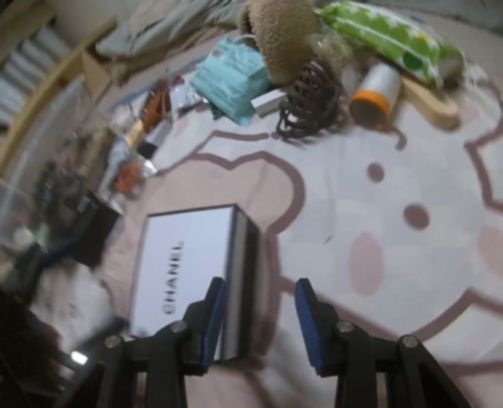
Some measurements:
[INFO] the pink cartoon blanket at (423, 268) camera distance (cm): 12.8
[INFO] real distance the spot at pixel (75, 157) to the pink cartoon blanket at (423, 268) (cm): 55.2
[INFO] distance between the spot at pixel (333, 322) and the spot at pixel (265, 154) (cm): 19.7
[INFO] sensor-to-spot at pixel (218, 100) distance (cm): 29.0
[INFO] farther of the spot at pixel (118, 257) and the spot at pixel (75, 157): spot at pixel (75, 157)
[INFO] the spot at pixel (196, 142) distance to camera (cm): 30.9
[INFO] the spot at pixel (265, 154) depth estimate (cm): 24.4
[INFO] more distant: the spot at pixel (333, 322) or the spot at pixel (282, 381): spot at pixel (282, 381)
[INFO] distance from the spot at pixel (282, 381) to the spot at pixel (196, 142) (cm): 30.4
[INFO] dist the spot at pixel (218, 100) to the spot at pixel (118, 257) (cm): 26.2
